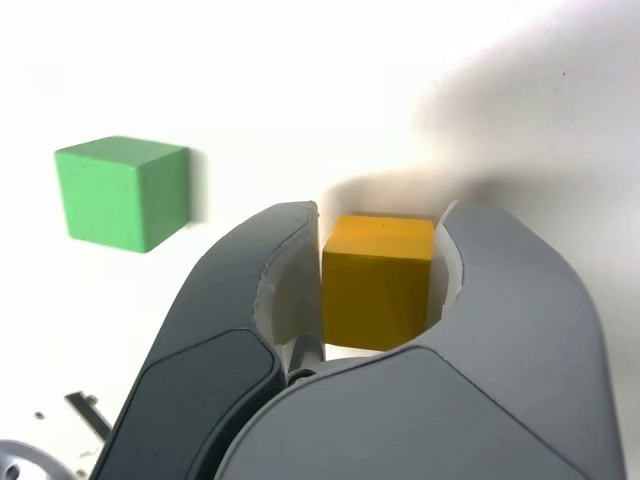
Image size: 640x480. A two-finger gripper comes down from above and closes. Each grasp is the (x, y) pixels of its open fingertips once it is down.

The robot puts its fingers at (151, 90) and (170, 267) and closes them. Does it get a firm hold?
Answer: Yes

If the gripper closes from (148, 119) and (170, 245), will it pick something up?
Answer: Yes

